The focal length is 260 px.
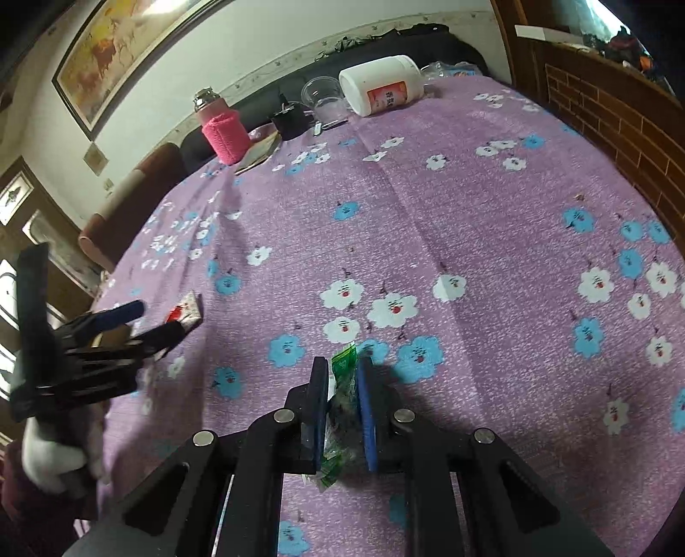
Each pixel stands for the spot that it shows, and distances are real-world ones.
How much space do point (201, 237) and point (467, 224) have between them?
300mm

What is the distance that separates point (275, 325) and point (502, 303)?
0.139m

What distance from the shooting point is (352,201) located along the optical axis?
0.702ft

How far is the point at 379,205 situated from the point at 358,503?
197mm

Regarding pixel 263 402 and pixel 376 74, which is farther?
pixel 376 74

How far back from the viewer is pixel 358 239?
0.609ft

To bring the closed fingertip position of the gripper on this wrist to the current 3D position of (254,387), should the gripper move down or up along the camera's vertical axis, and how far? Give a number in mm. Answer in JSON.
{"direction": "down", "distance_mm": 20}

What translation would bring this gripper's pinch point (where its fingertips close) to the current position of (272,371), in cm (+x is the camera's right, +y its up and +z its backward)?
(-4.2, -0.9, -2.3)

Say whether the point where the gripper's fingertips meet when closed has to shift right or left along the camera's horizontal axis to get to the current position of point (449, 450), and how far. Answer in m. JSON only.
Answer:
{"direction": "right", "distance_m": 0.032}

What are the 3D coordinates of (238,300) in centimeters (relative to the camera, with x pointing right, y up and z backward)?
(-8.1, -0.4, -20.2)

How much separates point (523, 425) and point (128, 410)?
32.4cm

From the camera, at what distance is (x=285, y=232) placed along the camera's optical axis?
230mm

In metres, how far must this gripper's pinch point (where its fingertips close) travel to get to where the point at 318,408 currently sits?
0.047

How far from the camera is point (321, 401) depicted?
3.43 inches

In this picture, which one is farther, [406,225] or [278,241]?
[278,241]

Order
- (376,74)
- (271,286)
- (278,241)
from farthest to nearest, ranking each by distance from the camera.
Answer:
1. (376,74)
2. (278,241)
3. (271,286)

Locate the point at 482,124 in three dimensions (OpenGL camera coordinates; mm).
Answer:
(156, 186, -208)

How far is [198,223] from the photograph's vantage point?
324mm

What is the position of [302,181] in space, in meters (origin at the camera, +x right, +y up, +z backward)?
(-0.040, 0.127, -0.273)

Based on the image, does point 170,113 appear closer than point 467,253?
No

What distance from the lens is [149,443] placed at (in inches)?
6.13

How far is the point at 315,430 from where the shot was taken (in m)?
0.075

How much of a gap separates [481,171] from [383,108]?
0.233m

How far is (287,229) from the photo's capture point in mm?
230

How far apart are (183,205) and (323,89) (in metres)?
0.361

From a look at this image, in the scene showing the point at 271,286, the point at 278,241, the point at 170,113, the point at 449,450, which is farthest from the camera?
the point at 170,113

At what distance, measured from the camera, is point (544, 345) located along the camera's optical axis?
0.096 metres
